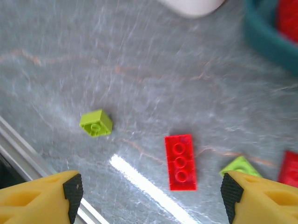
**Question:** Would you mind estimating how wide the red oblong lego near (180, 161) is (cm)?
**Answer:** Probably around 3.1 cm.

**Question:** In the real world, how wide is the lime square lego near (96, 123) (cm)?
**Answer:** 4.4 cm or so.

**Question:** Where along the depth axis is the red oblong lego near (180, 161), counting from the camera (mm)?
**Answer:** Around 215 mm.

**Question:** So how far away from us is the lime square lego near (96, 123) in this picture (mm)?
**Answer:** Looks like 244 mm.

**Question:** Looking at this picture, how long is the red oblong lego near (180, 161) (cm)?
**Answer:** 6.4 cm.

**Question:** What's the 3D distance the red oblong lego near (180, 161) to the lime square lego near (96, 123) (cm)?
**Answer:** The distance is about 12.0 cm.

